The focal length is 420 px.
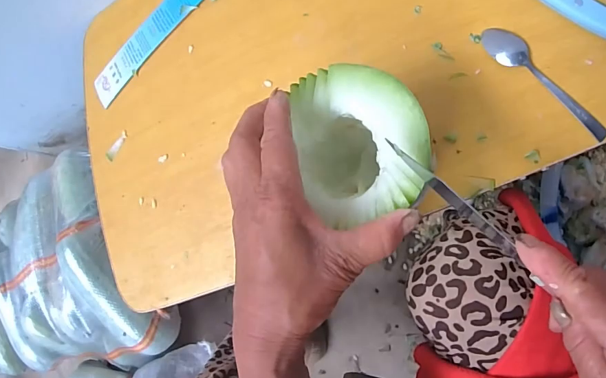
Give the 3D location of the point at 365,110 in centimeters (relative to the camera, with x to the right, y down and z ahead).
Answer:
(3.9, -5.1, 26.6)

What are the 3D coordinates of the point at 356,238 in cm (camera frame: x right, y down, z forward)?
(2.9, 2.8, 23.3)

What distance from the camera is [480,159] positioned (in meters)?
0.332

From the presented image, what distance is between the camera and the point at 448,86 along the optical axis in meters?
0.346

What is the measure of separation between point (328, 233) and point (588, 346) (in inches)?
6.13

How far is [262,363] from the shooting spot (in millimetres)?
221

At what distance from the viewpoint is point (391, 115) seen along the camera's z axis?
0.255 metres

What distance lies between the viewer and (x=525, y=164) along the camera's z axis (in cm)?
31.6

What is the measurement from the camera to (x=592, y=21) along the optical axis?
0.923 ft

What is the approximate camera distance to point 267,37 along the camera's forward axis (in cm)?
41.4

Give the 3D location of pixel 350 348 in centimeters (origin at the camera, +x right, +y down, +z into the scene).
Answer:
(6.9, 26.6, 66.9)

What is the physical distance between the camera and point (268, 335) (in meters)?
0.219

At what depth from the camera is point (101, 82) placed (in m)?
0.491
